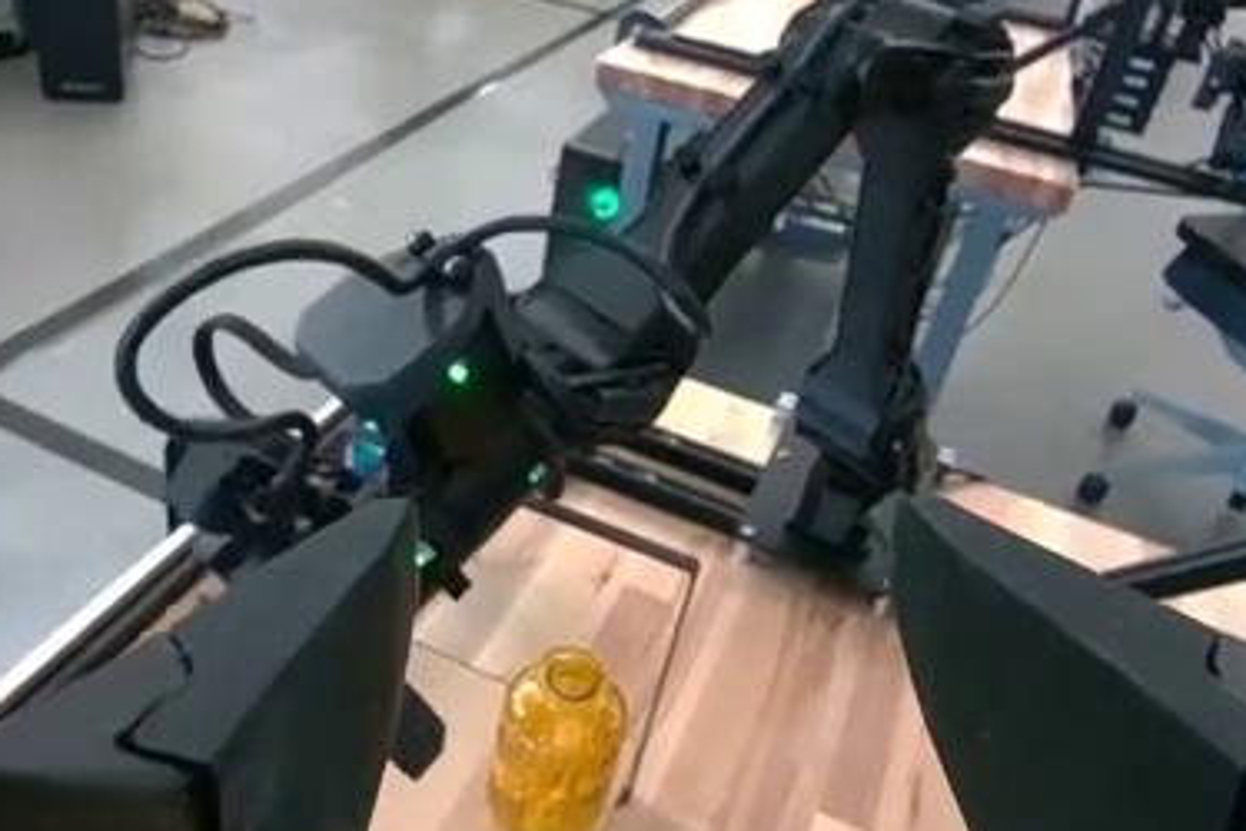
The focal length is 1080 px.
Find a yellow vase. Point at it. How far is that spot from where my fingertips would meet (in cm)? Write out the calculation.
Where the fingertips would meet: pixel (671, 549), depth ~ 11.0 cm
Yellow vase: pixel (559, 719), depth ~ 50.2 cm
Ahead = object depth - fingertip depth = 50.2 - 11.0 = 39.2 cm
Right of the fingertips ~ -1.6 cm
Down from the fingertips ~ 14.8 cm
Distance = sqrt(ahead**2 + right**2 + down**2) = sqrt(39.2**2 + (-1.6)**2 + 14.8**2) = 41.9 cm
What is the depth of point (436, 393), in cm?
40.4
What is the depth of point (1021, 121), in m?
1.780
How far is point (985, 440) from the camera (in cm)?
244.8
